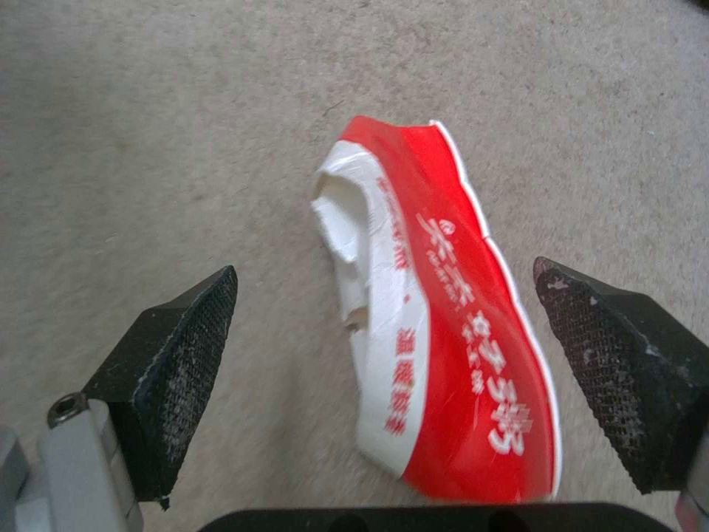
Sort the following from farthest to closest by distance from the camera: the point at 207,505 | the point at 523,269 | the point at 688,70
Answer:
the point at 688,70
the point at 523,269
the point at 207,505

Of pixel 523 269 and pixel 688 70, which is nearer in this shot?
pixel 523 269

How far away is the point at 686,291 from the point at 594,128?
106mm

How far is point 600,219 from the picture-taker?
0.796 feet

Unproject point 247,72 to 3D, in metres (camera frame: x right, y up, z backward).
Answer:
(-0.070, 0.094, -0.231)

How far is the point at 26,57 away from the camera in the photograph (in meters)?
0.204

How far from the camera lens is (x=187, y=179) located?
198mm

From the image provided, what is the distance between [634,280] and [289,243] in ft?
0.720

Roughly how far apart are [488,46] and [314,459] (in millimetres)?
263

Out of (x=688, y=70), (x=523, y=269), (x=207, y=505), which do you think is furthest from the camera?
(x=688, y=70)

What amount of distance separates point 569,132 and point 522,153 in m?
0.049

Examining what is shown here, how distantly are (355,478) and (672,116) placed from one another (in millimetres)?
336

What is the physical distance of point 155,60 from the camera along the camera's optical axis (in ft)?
0.724

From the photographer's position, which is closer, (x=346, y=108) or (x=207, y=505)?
(x=207, y=505)

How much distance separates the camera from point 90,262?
0.174 metres

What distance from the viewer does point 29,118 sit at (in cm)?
19.2

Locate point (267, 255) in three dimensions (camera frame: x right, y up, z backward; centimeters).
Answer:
(-4.7, 0.4, -19.2)

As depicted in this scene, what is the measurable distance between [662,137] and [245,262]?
32.6cm

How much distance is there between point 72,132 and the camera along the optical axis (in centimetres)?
19.5

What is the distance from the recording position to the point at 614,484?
0.599ft

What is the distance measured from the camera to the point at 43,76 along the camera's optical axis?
0.663 feet

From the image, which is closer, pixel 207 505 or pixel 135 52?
pixel 207 505

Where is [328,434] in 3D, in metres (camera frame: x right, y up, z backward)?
(-0.012, -0.060, -0.167)
